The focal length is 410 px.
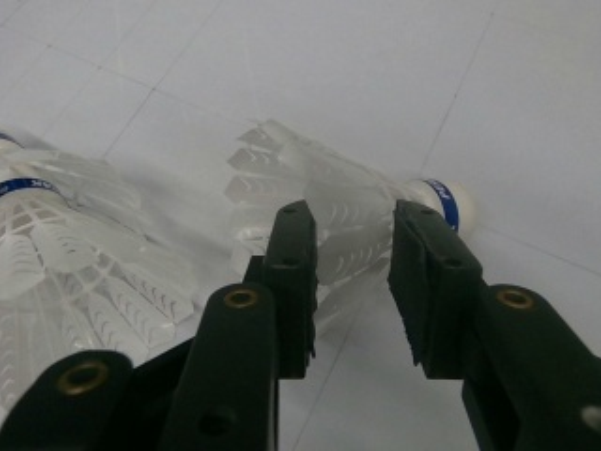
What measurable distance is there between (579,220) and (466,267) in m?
0.10

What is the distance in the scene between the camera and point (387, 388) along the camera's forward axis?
0.429 ft

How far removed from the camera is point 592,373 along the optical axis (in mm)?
53

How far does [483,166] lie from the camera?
15.6cm

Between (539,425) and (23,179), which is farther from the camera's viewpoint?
(23,179)

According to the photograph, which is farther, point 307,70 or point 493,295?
point 307,70

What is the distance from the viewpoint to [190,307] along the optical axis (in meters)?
0.14

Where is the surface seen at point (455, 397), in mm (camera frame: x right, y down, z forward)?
(50, 55, 128)

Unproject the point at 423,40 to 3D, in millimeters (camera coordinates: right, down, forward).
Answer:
(55, -83, 180)

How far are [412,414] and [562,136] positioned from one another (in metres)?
0.12

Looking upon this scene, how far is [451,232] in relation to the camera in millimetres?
87

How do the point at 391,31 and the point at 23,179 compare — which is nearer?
the point at 23,179

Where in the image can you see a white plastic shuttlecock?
(339, 188)

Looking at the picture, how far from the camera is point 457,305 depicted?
7.4 cm

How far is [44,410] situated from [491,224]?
0.464 feet

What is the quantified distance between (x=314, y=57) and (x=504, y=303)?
0.15 m

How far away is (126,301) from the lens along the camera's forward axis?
0.15m

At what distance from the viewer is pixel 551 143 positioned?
15.7 centimetres
